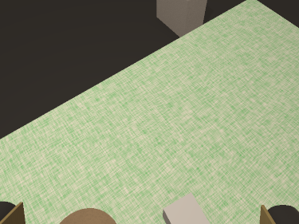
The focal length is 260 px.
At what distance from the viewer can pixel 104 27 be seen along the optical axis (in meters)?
1.750

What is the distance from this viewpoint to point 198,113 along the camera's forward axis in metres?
0.412

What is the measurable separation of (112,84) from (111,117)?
2.61 inches

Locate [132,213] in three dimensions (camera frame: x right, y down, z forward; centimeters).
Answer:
(-2.2, 13.2, 33.9)

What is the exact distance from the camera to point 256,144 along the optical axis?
38.1 cm

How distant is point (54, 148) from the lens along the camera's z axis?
0.390 m

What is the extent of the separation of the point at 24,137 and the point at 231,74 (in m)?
0.356

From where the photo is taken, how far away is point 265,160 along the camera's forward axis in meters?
0.368

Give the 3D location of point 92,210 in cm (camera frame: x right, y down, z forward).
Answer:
(-7.4, 12.8, 33.9)

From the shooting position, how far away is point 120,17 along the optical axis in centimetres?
180.0

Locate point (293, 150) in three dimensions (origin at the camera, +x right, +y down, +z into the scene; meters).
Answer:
(0.216, 0.057, 0.374)

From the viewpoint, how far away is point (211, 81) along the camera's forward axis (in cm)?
44.3

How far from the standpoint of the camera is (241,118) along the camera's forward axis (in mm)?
405

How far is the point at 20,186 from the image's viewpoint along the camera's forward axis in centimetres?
36.3
